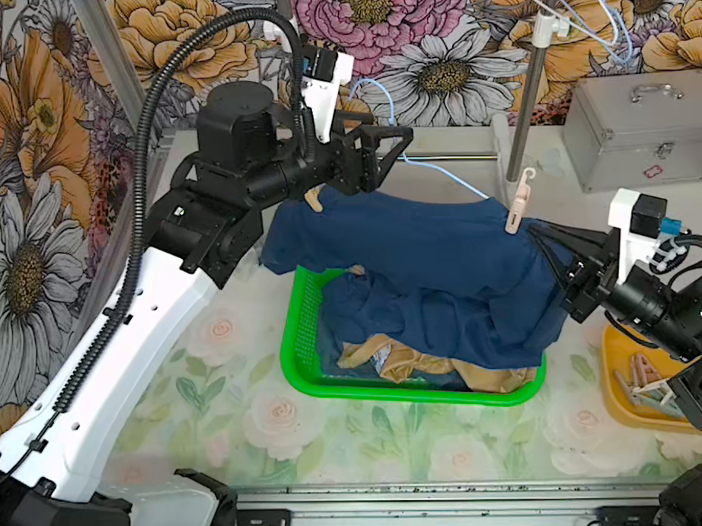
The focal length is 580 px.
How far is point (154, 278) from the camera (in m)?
0.461
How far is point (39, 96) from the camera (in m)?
0.896
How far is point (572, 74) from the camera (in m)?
1.174
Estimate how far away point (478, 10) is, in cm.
105.8
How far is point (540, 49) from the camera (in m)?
0.853
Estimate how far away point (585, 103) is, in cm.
108.5
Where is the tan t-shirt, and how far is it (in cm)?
(396, 365), 80.4 cm
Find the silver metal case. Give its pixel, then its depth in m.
(661, 139), 1.049 m
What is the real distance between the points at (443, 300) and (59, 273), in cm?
63.2
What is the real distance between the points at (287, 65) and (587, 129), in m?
0.697
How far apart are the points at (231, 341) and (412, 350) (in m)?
0.323
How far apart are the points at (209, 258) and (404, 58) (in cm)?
74.8
